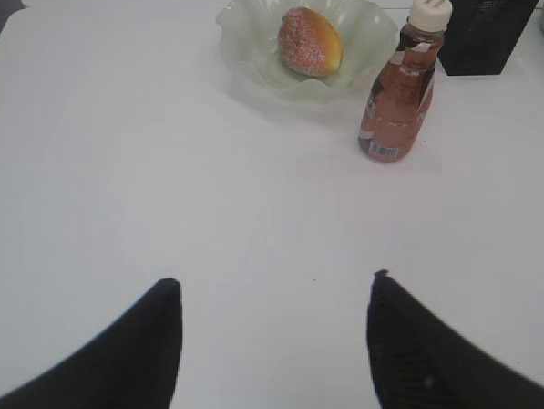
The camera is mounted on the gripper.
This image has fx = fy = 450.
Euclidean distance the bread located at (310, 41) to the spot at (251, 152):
148mm
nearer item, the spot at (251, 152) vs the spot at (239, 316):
The spot at (239, 316)
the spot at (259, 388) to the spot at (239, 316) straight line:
56mm
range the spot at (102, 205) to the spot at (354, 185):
241mm
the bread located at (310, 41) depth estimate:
499mm
